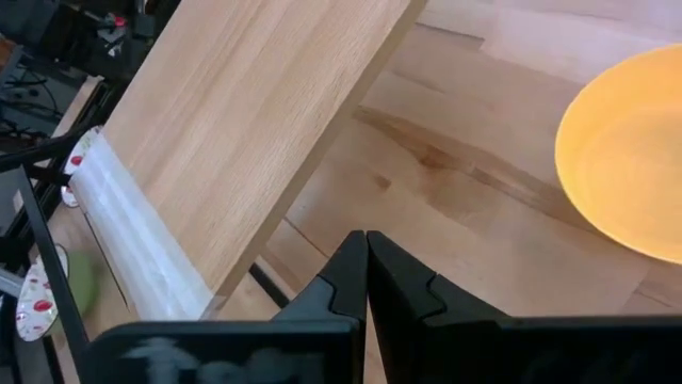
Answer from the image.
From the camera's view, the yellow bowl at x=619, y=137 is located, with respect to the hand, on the right.
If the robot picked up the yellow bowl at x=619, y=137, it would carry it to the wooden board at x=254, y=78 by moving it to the left in the frame.
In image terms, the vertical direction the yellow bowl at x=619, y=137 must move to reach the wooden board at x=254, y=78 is up.
